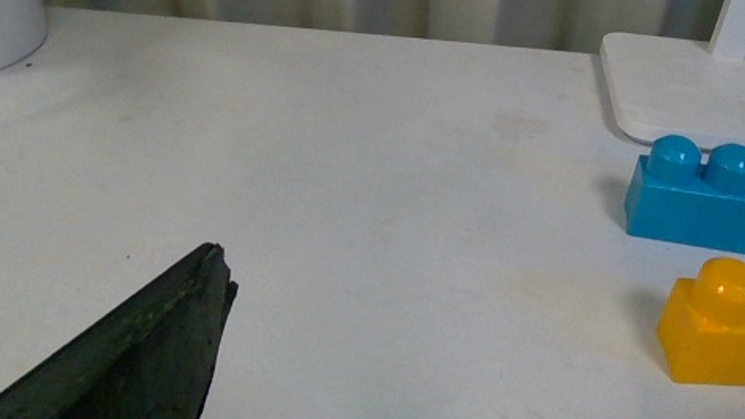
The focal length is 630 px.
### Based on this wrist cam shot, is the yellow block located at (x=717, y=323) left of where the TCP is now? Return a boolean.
false

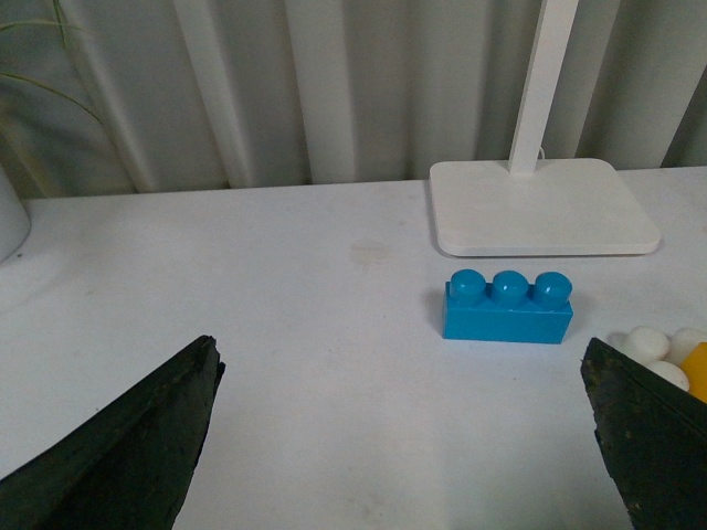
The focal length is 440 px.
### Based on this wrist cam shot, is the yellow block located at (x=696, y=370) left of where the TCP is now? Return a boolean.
false

